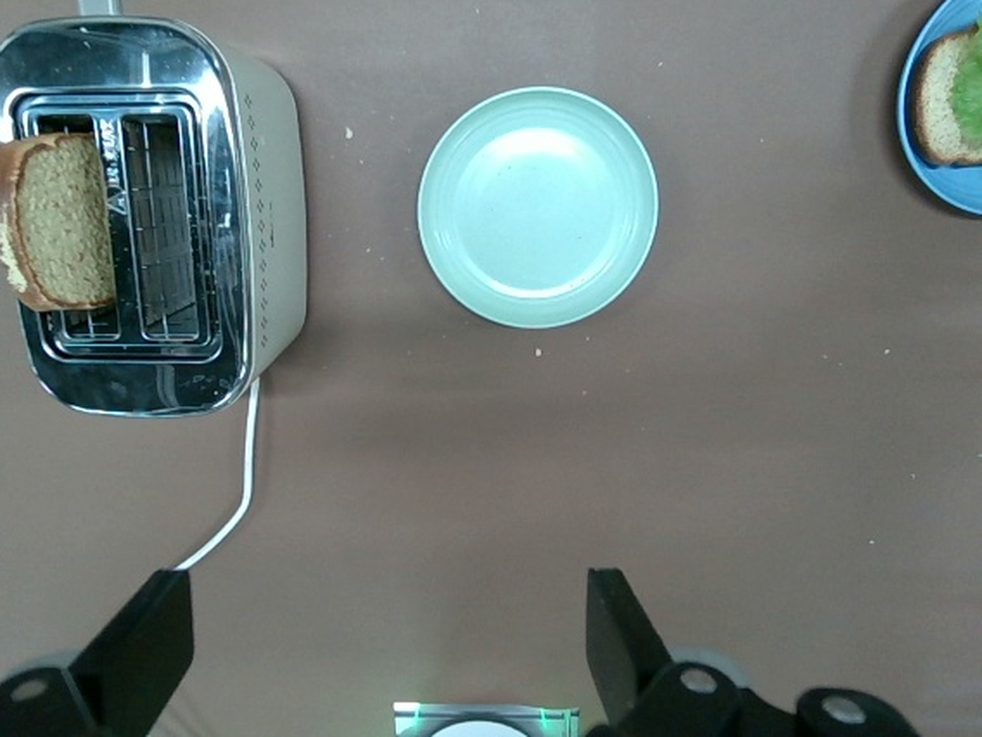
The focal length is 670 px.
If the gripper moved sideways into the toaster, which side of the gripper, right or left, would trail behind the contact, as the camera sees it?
Right.
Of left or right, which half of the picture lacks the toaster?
Right.
